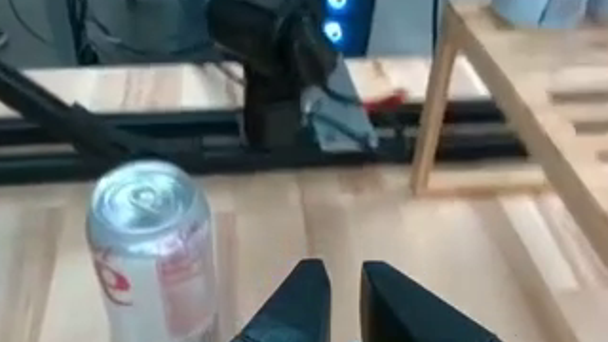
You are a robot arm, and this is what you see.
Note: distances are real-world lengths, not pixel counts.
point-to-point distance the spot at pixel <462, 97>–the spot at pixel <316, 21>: 0.194 metres
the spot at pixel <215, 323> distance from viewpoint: 0.378 metres
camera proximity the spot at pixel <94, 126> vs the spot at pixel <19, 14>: The spot at pixel <94, 126>
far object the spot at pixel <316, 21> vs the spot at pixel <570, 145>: The spot at pixel <316, 21>
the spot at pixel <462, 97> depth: 0.596 metres
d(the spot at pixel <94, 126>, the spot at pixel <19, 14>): 1.876 metres
